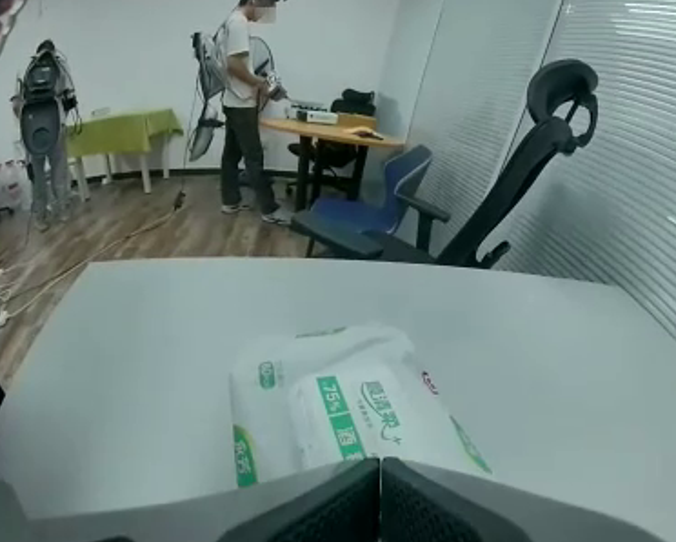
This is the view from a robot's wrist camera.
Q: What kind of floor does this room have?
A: The room has a brown wood-look floor.
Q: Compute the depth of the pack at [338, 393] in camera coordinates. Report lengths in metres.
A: 0.140
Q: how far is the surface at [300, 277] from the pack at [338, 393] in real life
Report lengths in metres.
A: 0.185
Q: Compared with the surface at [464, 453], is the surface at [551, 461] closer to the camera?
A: no
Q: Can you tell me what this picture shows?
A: A white and green pack of wipes lies on a white table in front of a gripper, with people wearing backpack gear, desks and chairs in the room behind.
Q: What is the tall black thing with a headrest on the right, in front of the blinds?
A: An office chair
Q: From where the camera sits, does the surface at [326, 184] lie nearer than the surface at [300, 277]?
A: no
